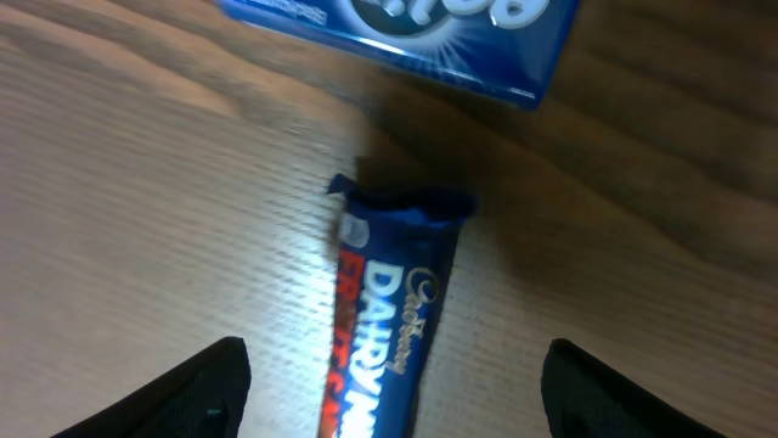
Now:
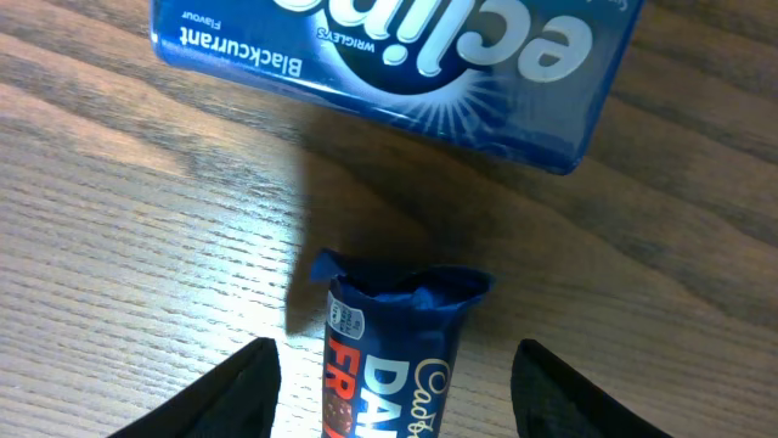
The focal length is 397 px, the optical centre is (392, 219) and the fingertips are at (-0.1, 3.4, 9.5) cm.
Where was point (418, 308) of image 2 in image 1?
[411, 222]
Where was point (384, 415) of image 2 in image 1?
[380, 315]
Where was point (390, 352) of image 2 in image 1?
[387, 259]
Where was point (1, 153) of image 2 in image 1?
[102, 96]
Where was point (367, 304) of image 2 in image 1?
[370, 216]
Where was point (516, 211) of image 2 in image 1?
[503, 153]
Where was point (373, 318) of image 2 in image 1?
[375, 228]
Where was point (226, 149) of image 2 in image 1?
[270, 95]
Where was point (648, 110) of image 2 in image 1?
[622, 65]
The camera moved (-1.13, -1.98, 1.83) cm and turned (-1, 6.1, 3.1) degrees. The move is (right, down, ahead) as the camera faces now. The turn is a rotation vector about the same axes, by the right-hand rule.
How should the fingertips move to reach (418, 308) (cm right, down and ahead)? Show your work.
Same point in image 1: (411, 222)
Lens distortion: small
Corrected for the turn = (411, 222) rotated by (1, -6.1, -3.1) degrees = (369, 215)
Disparity in y = 215 − 308 = -93 px
Pixels from centre = 215 − 219 = -4 px
Depth = (focal length × move down − pixels from centre × move ahead) ÷ disparity = (397 × (-1.98) − (-4) × 1.83) ÷ (-93) = (-786.06 − (-7.32)) ÷ (-93) = -778.74 ÷ (-93) = 8.4 cm
Right of the camera = (x − centre x) × depth ÷ focal length = (418 − 392) × 8.4 ÷ 397 = 0.6 cm
Down from the camera = (y − centre y) × depth ÷ focal length = (308 − 219) × 8.4 ÷ 397 = 1.9 cm
From the fingertips = (right, down, depth) − fingertips = (0.6, 1.9, 8.4) − (-0.1, 3.4, 9.5) = (0.7, -1.5, -1.1) cm
If I closed now, would that point be between the fingertips? no
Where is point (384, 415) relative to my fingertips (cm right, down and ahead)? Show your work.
Same point in image 1: (380, 315)
Lens distortion: small
Corrected for the turn = (380, 315) rotated by (1, -6.1, -3.1) degrees = (343, 310)
Disparity in y = 310 − 415 = -105 px
Pixels from centre = 310 − 219 = 91 px
Depth = (focal length × move down − pixels from centre × move ahead) ÷ disparity = (397 × (-1.98) − 91 × 1.83) ÷ (-105) = (-786.06 − 166.53) ÷ (-105) = -952.59 ÷ (-105) = 9.1 cm
Right of the camera = (x − centre x) × depth ÷ focal length = (384 − 392) × 9.1 ÷ 397 = -0.2 cm
Down from the camera = (y − centre y) × depth ÷ focal length = (415 − 219) × 9.1 ÷ 397 = 4.5 cm
From the fingertips = (right, down, depth) − fingertips = (-0.2, 4.5, 9.1) − (-0.1, 3.4, 9.5) = (-0.1, 1.1, -0.4) cm
If I closed now, would that point be between the fingertips? yes
